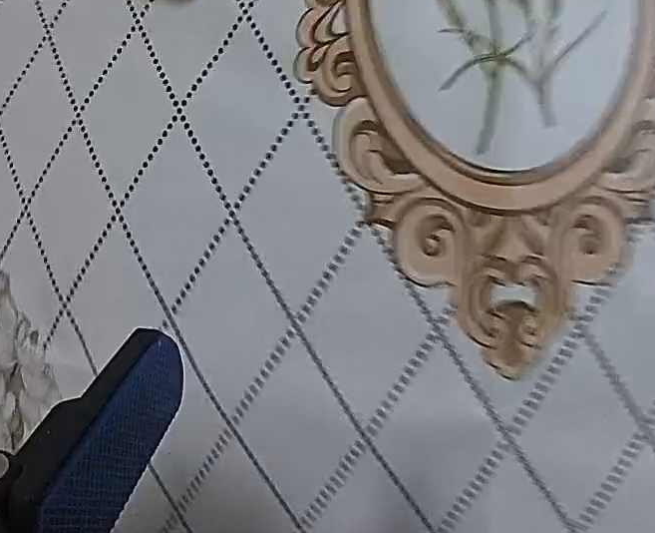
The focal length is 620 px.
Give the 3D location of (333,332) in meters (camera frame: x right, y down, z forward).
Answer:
(0.002, 0.032, 0.298)

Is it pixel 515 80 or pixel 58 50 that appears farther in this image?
pixel 58 50

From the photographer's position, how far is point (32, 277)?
33.6cm

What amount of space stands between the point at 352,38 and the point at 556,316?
0.173 metres

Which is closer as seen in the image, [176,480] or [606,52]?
[606,52]

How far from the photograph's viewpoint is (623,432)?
0.268 meters

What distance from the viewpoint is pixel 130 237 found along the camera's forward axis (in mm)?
322

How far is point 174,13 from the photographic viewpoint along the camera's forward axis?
320 millimetres

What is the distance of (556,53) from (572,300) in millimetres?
124

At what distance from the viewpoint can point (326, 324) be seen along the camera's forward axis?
299 mm

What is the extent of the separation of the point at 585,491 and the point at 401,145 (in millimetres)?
196

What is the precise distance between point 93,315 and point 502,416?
22.1 cm

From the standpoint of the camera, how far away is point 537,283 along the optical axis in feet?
0.915

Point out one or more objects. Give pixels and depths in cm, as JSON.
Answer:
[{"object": "tablecloth", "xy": [263, 179], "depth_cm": 30.7}]

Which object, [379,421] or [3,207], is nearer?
[379,421]

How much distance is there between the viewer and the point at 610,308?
0.271m

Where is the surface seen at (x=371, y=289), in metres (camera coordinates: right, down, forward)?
(0.021, 0.011, 0.295)

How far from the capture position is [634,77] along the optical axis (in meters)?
0.270
